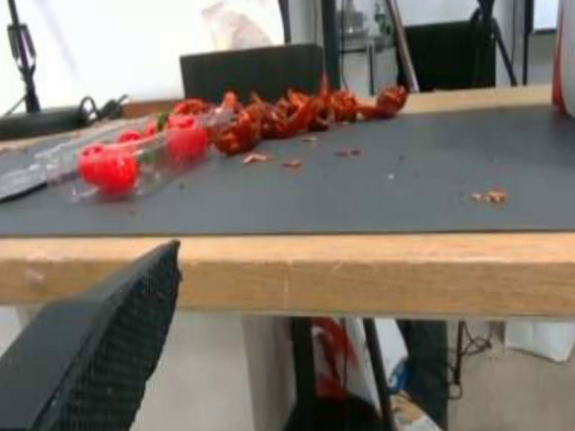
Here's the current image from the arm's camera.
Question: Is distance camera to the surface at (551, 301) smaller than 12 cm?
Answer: Nope.

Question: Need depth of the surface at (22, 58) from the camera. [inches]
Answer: 35.3

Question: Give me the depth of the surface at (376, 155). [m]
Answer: 0.429

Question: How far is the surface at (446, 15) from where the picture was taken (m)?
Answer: 2.612

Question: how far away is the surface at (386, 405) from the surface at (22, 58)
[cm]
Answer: 93.1

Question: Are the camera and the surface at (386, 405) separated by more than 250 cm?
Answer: Nope.

